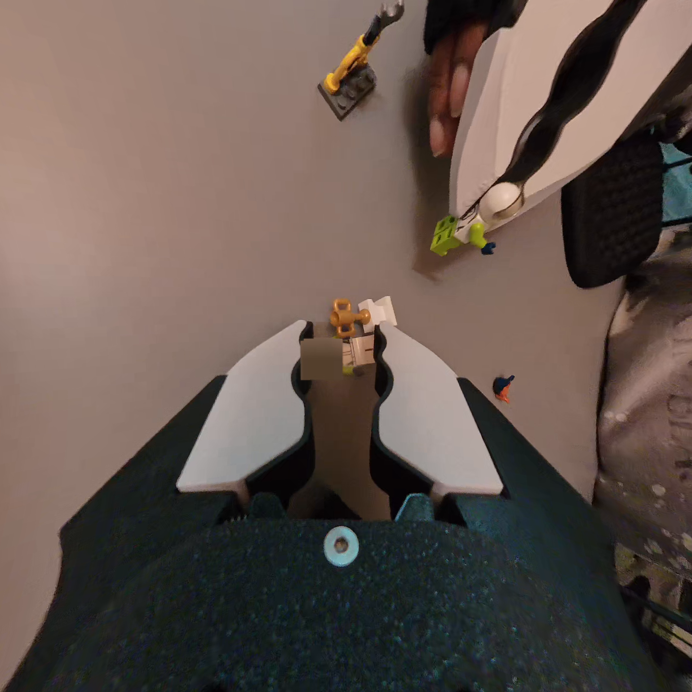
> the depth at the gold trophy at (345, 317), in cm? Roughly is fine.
14 cm
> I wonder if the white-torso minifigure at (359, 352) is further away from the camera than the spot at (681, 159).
No
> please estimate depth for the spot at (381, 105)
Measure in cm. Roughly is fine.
16 cm
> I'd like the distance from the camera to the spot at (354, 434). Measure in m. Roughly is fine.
0.17 m
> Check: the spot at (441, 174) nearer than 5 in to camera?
No
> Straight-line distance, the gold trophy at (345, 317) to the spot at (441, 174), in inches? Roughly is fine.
5 in
